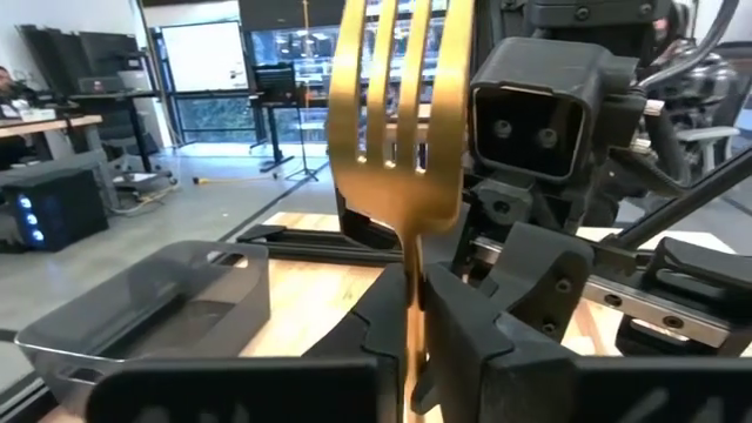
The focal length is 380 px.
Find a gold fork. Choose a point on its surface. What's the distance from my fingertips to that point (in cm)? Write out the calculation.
Where the fingertips would meet: pixel (414, 281), depth ≈ 11.0 cm
Gold fork: pixel (408, 195), depth ≈ 8.3 cm
Ahead = object depth − fingertip depth = 8.3 − 11.0 = -2.7 cm
Right of the fingertips ≈ -0.4 cm
Down from the fingertips ≈ -2.3 cm
Total distance = √(ahead² + right² + down²) = √((-2.7)² + (-0.4)² + (-2.3)²) = 3.6 cm
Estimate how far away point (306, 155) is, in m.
4.28
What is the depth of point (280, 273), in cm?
53.7
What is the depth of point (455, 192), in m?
0.08
